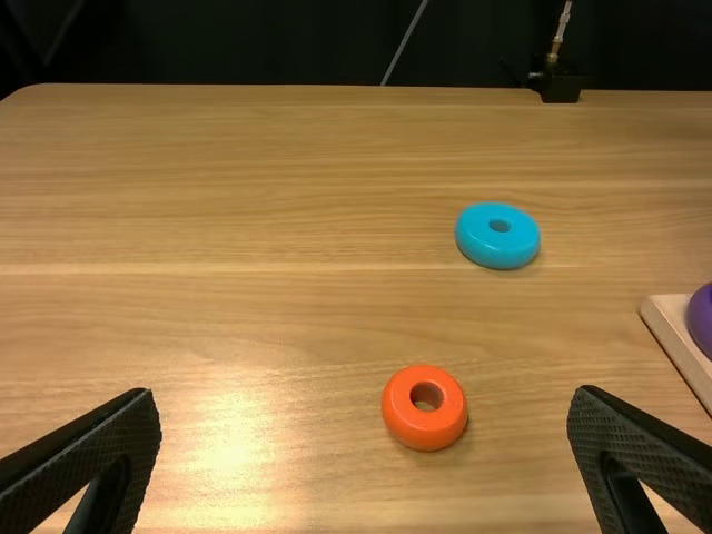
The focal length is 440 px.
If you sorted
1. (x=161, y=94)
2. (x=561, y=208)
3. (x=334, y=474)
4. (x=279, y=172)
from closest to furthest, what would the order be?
(x=334, y=474), (x=561, y=208), (x=279, y=172), (x=161, y=94)

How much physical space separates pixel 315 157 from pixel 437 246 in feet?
0.552

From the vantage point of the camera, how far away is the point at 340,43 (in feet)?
1.855

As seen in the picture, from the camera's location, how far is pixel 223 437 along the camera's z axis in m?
0.217

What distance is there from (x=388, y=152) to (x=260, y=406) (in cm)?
29.4

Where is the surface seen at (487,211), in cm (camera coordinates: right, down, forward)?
(9.8, -4.1, 33.4)

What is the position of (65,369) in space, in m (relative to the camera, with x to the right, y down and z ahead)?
(-0.167, 0.060, 0.244)

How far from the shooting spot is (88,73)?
58.9cm

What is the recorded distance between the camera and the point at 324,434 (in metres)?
0.220

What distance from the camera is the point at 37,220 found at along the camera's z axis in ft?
1.133

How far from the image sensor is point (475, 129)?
48.5cm

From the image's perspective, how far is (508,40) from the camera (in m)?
0.575

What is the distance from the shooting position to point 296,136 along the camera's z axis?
463 millimetres

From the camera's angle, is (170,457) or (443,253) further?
(443,253)

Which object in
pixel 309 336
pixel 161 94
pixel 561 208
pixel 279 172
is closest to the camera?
pixel 309 336

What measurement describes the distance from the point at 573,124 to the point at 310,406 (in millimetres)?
456

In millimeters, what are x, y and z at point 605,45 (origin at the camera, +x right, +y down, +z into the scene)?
(326, -292, 571)

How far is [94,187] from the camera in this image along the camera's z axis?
383 millimetres

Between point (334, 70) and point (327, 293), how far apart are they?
405mm

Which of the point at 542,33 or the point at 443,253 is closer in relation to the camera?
the point at 443,253

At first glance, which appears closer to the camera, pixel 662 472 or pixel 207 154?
pixel 662 472

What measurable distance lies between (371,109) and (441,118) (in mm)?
83

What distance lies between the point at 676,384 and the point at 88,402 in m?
0.326
